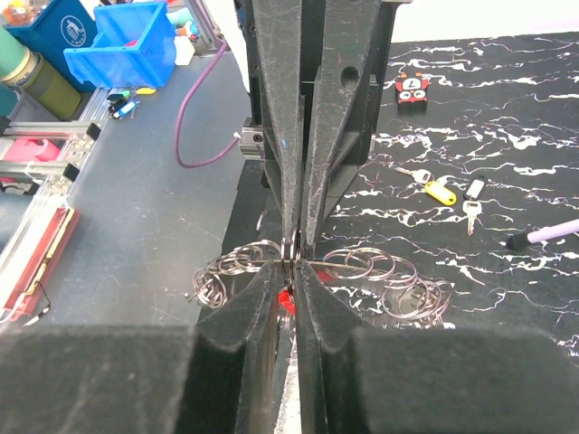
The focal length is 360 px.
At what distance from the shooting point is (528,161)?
517 millimetres

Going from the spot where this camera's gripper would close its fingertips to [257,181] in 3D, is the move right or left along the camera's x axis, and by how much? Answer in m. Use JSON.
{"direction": "left", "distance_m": 0.055}

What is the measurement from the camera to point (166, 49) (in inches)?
31.27

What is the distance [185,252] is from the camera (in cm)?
59.2

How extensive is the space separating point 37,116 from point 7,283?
174.8cm

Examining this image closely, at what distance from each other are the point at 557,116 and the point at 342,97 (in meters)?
0.556

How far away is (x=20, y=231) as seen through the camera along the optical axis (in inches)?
28.15

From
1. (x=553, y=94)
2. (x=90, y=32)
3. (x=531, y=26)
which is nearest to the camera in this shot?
(x=553, y=94)

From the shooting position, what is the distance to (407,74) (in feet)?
2.113

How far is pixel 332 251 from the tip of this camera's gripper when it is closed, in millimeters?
377

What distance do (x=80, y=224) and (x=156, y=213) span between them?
16.7 cm

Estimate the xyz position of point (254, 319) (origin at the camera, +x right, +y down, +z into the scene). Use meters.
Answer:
(-0.009, 0.025, 0.089)

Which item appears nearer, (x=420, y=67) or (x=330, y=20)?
(x=330, y=20)

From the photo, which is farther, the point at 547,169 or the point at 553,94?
the point at 553,94

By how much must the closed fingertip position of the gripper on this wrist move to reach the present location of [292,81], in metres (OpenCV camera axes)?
(0.003, -0.080, 0.005)

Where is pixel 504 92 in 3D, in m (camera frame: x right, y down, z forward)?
(0.354, -0.211, 0.579)

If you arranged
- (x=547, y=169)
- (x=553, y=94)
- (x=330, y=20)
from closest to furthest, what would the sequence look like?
(x=330, y=20)
(x=547, y=169)
(x=553, y=94)

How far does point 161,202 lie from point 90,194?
0.580ft

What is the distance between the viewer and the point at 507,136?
54.2 cm

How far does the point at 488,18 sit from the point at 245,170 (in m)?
0.524

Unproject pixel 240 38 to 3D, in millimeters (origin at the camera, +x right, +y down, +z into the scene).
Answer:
(-64, -236, 457)

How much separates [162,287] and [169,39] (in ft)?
1.885

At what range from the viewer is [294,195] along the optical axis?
0.503 ft

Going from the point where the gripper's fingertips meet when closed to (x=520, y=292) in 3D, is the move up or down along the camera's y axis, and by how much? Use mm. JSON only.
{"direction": "down", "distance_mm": 71}

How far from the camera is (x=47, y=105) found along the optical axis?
200.1cm

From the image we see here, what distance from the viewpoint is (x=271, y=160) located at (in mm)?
202

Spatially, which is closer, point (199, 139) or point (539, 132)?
point (539, 132)
